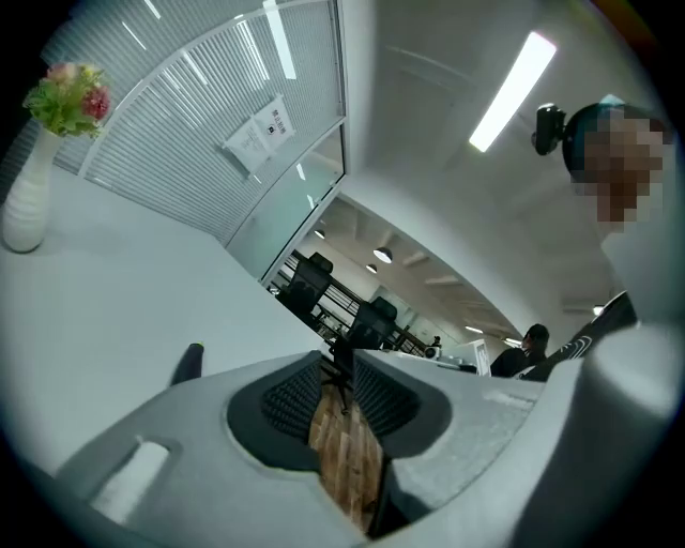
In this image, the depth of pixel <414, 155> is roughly 2.3 metres.
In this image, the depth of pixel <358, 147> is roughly 1.8 metres.
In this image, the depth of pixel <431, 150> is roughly 2.1 metres.
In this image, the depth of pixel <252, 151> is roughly 0.8 metres.
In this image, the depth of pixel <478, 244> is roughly 2.2 metres.
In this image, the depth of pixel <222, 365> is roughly 0.3 metres.
